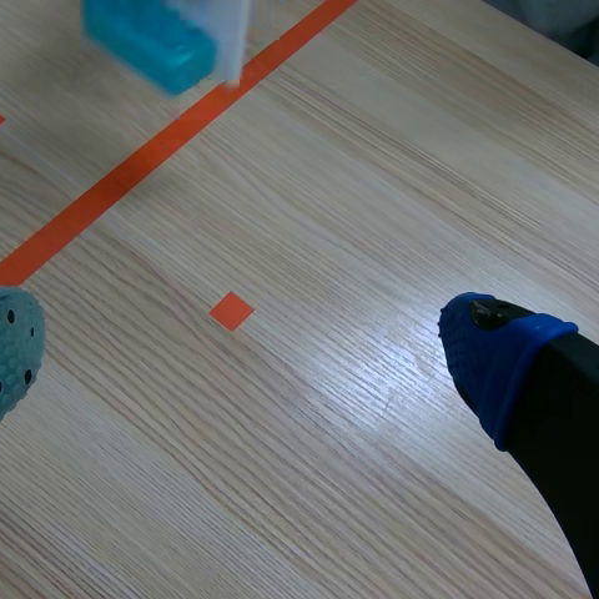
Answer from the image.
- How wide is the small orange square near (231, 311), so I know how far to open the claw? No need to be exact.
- Just about 2 cm.
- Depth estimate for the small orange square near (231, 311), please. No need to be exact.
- The depth is 30 cm.
